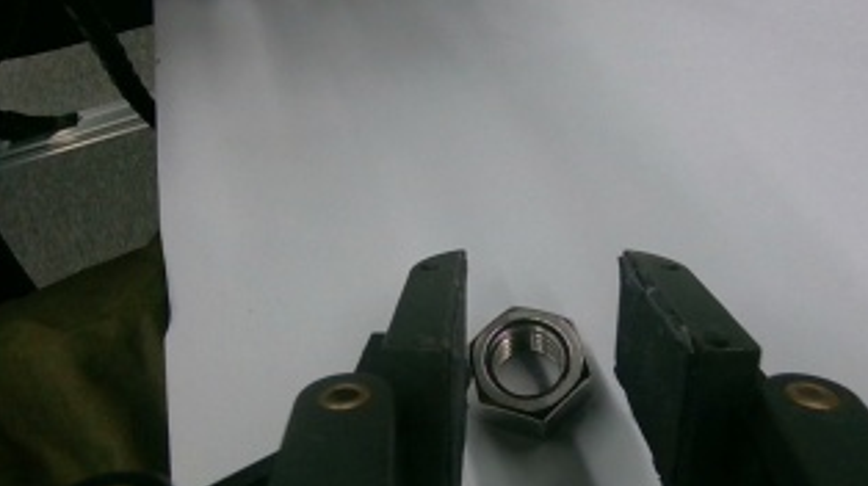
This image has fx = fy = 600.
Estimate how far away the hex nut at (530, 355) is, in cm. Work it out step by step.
Physical span: about 2.2 cm
Endpoints: (530, 310), (530, 432)
Span in pixels = 432 - 310 = 122 px
Distance from the camera = focal length * physical span / span in pixels = 600 * 2.2 / 122 = 10.8 cm
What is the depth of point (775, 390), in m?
0.068
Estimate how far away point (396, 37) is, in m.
0.185
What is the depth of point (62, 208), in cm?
99.2
